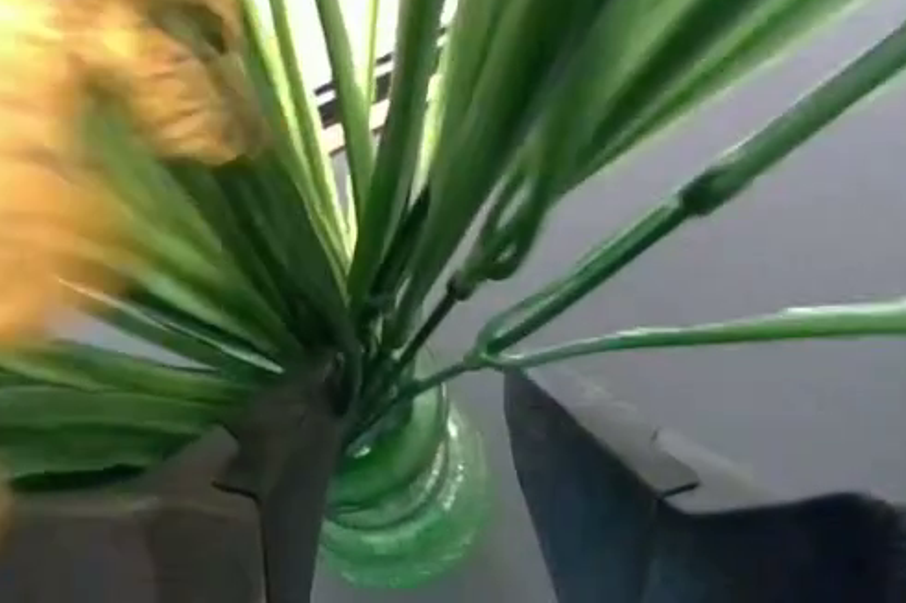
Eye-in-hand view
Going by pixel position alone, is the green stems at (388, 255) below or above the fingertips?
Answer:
In the shot, the green stems at (388, 255) is above the fingertips.
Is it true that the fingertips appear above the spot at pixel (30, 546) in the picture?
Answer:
Yes.
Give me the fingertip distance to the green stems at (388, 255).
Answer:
I'd put it at 25 millimetres.
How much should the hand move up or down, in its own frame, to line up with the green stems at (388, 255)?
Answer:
It's 20 millimetres up in the gripper's frame.
